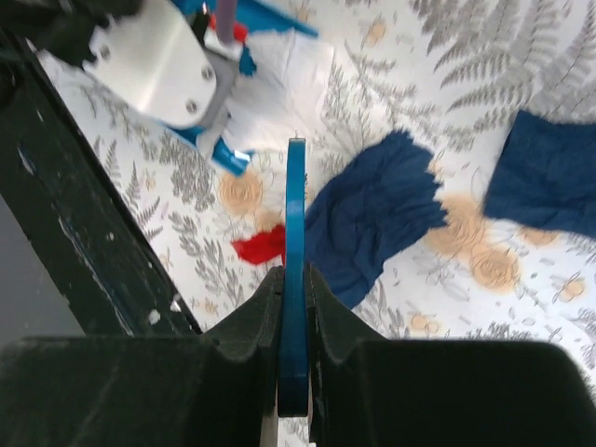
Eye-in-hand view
Distance of the spot at pixel (333, 250) from the lens? Use centimeters. Tell me briefly. -> Estimated at 29.2 cm.
Along the viewing direction, how far away is the spot at pixel (83, 61)? Use centimeters. Tell me briefly. -> The depth is 20.1 cm.
Where along the depth axis is the spot at pixel (371, 310), counting from the camera? Use centimeters. Tell me briefly. -> I'd estimate 29.1 cm.
Taking depth into account, what's the distance between the spot at pixel (141, 181) and the spot at pixel (21, 287)? Use centimeters. Tell me briefly. -> 20.9 cm
